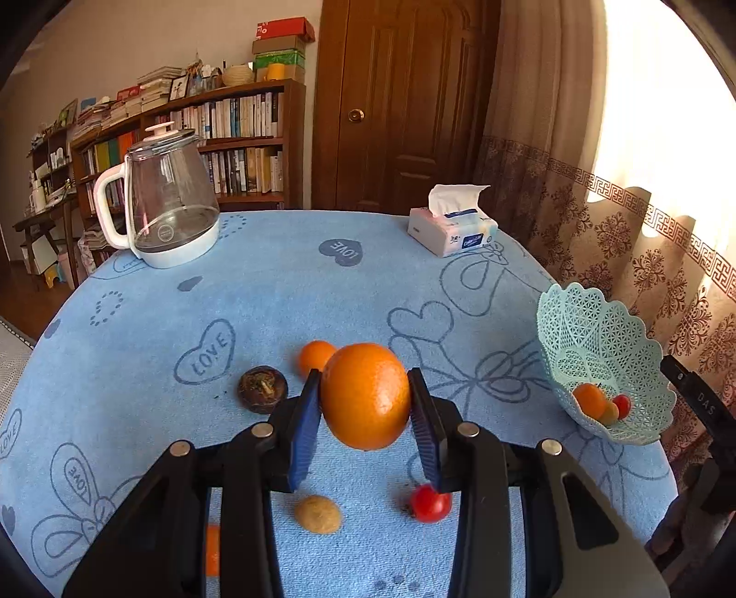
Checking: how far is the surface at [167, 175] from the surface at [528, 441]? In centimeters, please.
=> approx 51.2 centimeters
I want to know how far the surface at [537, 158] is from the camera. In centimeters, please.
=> 77.2 centimeters or so.
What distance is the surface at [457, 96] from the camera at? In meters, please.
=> Looks like 1.012 meters.
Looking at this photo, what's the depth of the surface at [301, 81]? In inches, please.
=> The camera is 38.0 inches from the surface at [301, 81].
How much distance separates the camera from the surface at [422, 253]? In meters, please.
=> The depth is 0.411 meters.
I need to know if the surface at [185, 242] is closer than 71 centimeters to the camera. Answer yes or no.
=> yes
